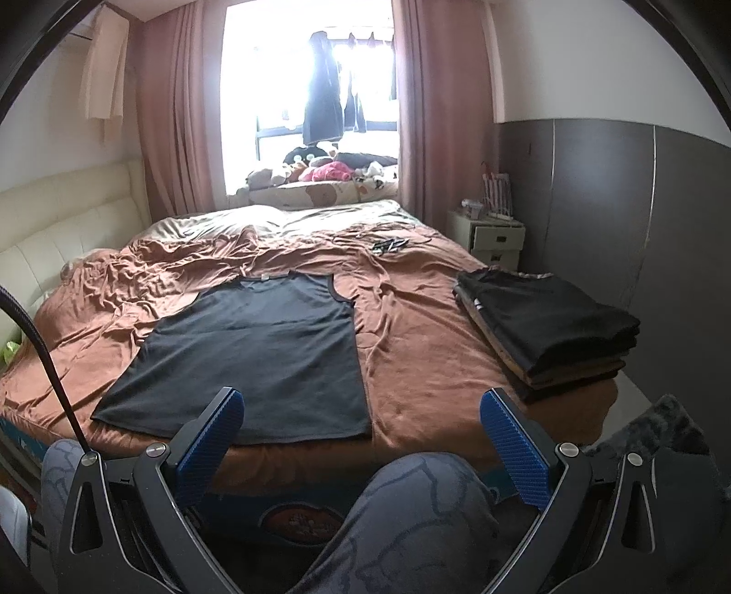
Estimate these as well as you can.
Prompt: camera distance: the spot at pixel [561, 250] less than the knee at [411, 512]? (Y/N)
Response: N

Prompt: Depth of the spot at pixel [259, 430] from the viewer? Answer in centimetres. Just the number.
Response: 31.1

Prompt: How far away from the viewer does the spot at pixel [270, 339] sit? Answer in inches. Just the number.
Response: 18.7

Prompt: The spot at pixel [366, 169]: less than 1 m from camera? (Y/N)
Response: N

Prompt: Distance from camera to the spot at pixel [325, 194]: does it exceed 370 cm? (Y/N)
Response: N

